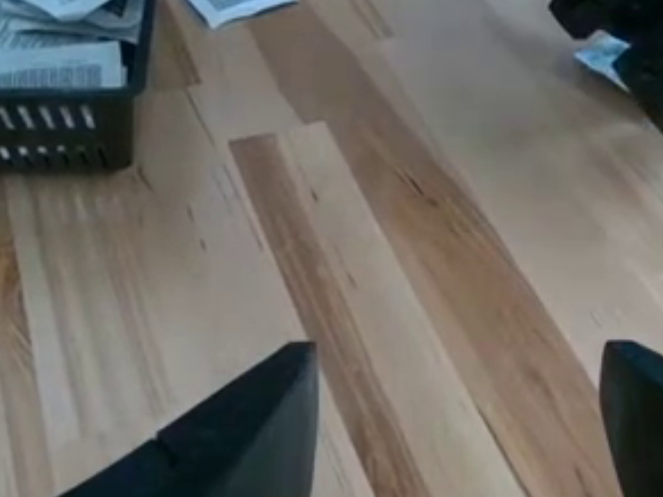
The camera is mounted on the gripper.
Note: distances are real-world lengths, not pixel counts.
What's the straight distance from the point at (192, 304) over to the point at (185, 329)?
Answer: The point at (192, 304) and the point at (185, 329) are 1.1 cm apart.
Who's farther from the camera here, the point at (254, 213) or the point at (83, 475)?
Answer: Between the point at (254, 213) and the point at (83, 475), the one lying at greater depth is the point at (254, 213).
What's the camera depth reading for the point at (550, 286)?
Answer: The point at (550, 286) appears at a camera distance of 28.1 cm.
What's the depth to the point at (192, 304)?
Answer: The photo places the point at (192, 304) at a depth of 27.2 cm.
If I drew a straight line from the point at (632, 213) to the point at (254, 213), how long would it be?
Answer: The estimated distance from the point at (254, 213) to the point at (632, 213) is 15.9 cm.
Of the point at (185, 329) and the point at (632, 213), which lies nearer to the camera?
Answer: Between the point at (185, 329) and the point at (632, 213), the one more in the foreground is the point at (185, 329).
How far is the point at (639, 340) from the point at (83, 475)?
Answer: The direct distance between the point at (639, 340) and the point at (83, 475) works out to 19.6 cm.
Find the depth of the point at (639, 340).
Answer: Looking through the camera, the point at (639, 340) is about 26.7 cm away.
